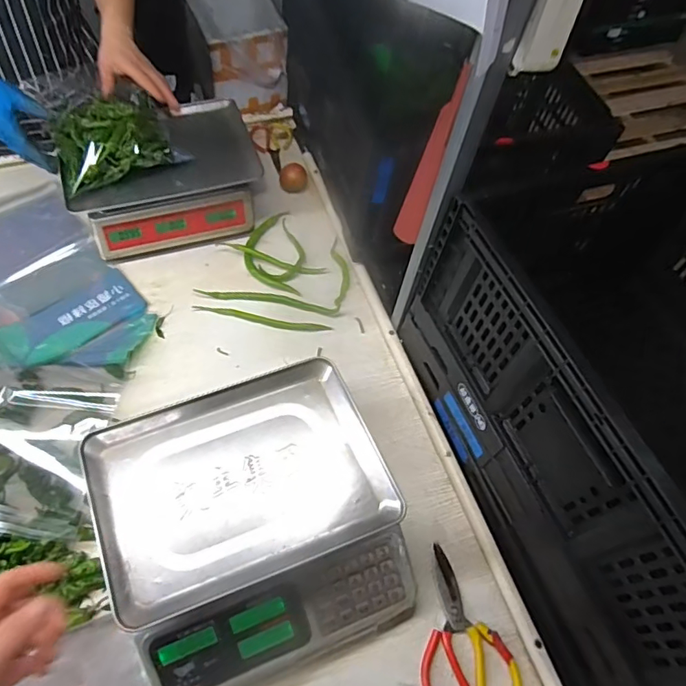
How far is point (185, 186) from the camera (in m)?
0.884
